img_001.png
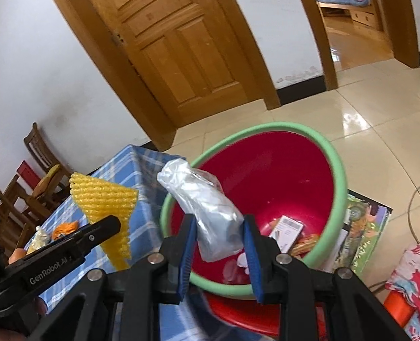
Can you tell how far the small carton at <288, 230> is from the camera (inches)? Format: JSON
{"answer_in": 14.1}
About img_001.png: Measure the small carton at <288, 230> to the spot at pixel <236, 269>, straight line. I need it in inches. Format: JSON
{"answer_in": 5.1}
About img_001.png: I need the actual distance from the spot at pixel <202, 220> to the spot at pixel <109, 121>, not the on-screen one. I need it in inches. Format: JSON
{"answer_in": 62.9}
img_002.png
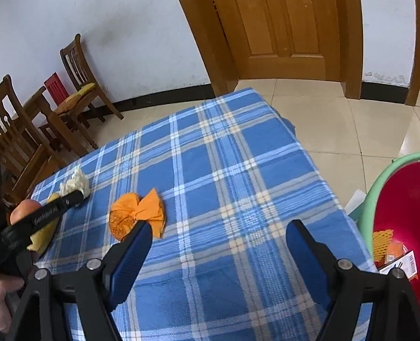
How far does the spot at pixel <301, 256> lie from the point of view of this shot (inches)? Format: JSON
{"answer_in": 3.4}
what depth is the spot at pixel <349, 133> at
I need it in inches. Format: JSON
{"answer_in": 33.9}
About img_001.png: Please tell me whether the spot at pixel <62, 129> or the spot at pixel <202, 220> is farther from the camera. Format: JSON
{"answer": "spot at pixel <62, 129>"}
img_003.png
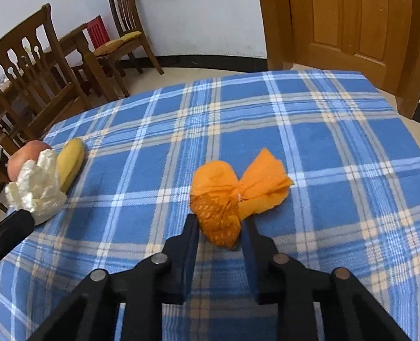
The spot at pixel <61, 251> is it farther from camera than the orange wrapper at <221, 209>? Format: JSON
{"answer": true}
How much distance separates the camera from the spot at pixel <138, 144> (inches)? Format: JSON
{"answer_in": 8.3}
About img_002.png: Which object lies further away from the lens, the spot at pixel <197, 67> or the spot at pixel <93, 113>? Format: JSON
{"answer": "spot at pixel <93, 113>"}
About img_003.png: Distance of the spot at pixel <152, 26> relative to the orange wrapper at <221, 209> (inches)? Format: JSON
{"answer_in": 71.5}
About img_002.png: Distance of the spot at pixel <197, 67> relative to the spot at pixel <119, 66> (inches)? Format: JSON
{"answer_in": 27.4}
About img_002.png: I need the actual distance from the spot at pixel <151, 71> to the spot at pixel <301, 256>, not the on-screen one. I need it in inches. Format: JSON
{"answer_in": 63.0}
